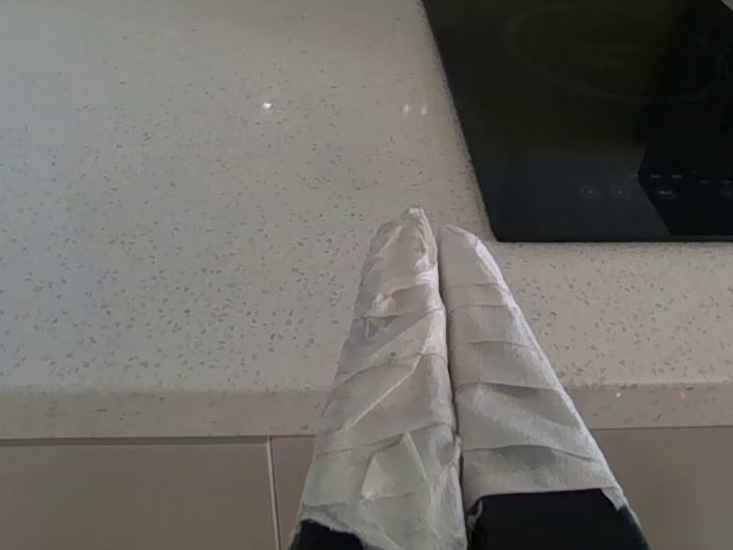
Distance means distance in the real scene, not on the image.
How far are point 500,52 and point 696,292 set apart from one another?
0.957 ft

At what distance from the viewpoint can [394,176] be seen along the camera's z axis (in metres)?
0.443

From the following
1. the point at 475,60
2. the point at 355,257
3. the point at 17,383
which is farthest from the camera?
the point at 475,60

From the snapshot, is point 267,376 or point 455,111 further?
point 455,111

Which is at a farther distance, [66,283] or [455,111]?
[455,111]

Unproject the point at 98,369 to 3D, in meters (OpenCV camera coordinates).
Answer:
(-0.127, 0.045, 0.318)

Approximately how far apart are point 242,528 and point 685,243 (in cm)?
31.2

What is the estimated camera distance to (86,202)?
1.329 feet

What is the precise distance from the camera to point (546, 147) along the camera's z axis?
0.472 meters

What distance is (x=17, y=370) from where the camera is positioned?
31.6 centimetres

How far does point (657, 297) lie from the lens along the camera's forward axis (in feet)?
1.226

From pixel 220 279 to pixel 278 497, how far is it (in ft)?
0.400

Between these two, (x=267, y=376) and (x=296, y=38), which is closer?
(x=267, y=376)

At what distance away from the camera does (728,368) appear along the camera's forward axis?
340mm

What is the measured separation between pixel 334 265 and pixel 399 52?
0.899 ft

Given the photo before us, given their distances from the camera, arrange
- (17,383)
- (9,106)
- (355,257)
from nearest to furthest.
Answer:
(17,383), (355,257), (9,106)

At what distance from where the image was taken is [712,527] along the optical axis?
0.427 m

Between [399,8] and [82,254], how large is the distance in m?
0.405

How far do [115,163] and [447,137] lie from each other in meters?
0.225

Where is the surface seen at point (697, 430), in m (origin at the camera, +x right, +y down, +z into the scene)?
(0.176, 0.083, 0.358)

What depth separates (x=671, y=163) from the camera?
1.526 feet

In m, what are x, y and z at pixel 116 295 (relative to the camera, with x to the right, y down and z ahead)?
(-0.131, 0.011, 0.352)

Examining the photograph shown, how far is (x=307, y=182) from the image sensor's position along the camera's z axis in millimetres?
431
